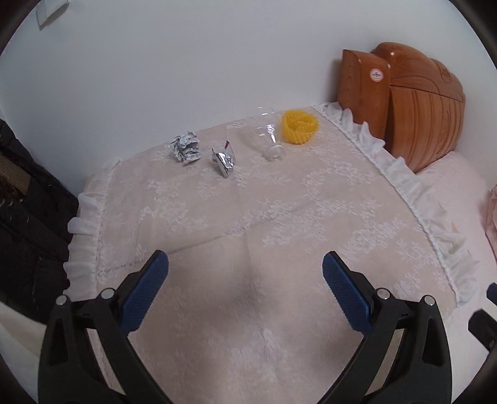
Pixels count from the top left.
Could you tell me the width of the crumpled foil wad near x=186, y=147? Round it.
My estimate is 5 cm.
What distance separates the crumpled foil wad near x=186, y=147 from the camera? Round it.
It's 35 cm away.
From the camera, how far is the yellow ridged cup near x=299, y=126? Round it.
It's roughly 35 cm from the lens.
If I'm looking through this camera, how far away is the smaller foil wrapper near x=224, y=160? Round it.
Close to 31 cm.
